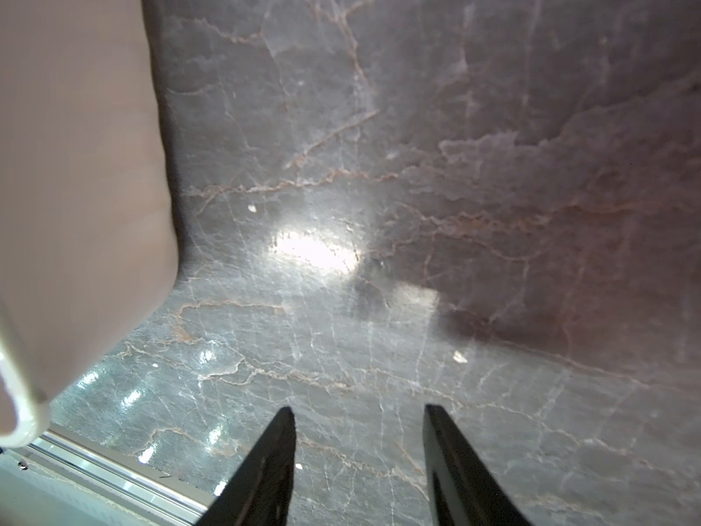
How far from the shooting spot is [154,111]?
0.101 metres

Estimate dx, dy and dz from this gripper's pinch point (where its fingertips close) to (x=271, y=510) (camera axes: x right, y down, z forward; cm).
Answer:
(-2.4, 1.0, -1.8)

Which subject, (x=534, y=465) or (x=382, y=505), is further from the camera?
(x=382, y=505)

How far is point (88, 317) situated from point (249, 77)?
0.082 metres

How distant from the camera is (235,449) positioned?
7.58 inches

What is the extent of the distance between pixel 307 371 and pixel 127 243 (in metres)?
0.087

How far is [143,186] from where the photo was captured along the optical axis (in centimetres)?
10.1

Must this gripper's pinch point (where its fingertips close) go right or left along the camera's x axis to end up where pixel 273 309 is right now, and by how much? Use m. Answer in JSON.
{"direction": "left", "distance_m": 0.037}

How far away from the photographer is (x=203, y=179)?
11.4cm

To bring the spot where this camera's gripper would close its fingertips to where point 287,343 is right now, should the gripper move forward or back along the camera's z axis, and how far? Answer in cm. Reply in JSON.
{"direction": "forward", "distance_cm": 4.3}

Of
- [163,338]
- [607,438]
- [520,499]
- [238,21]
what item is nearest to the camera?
[238,21]

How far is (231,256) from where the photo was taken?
0.126 m

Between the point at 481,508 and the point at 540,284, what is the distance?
0.063 metres

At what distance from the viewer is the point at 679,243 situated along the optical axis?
77 millimetres

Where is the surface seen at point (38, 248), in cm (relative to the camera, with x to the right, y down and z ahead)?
(-7.4, -0.3, 7.2)

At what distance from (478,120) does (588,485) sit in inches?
5.70

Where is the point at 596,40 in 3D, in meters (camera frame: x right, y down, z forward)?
(0.057, -0.048, 0.066)

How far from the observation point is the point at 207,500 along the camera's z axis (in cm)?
24.0

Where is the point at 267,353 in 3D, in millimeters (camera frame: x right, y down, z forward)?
(-40, 41, 145)

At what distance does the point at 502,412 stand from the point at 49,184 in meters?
0.159

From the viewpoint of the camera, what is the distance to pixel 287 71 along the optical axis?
8.9 cm

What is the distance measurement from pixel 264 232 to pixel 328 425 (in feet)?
0.329

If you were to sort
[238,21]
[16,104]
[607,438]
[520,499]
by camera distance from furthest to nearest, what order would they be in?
[520,499], [607,438], [238,21], [16,104]

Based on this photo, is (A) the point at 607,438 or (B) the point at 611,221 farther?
(A) the point at 607,438

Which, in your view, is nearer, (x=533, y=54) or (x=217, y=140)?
(x=533, y=54)

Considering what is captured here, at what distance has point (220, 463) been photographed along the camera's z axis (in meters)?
0.206

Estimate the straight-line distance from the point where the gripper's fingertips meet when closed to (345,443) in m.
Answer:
0.073
